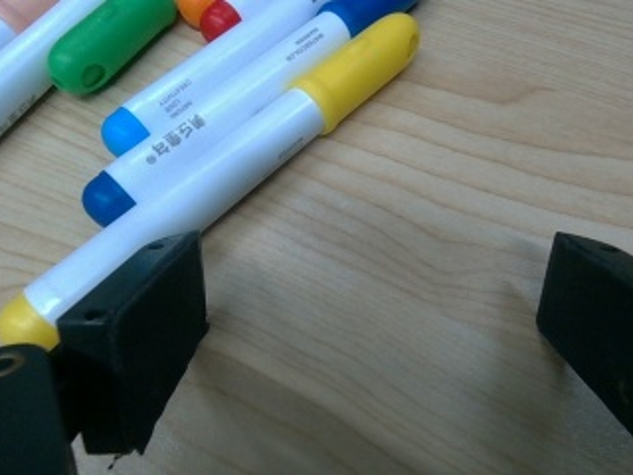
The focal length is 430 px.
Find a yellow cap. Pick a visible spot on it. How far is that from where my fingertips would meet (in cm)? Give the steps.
Where the fingertips would meet: pixel (363, 262), depth ≈ 11.2 cm
Yellow cap: pixel (343, 82), depth ≈ 11.9 cm
Forward = object depth - fingertip depth = 11.9 - 11.2 = 0.7 cm
Right of the fingertips ≈ -0.5 cm
Down from the fingertips ≈ -5.0 cm
Distance = √(forward² + right² + down²) = √(0.7² + (-0.5)² + (-5.0)²) = 5.1 cm
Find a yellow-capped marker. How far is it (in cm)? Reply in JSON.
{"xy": [206, 183], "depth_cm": 10.6}
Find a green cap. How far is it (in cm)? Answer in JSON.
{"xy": [93, 52], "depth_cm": 12.8}
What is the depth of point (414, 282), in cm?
10.7
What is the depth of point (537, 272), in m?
0.108
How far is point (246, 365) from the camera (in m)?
0.098
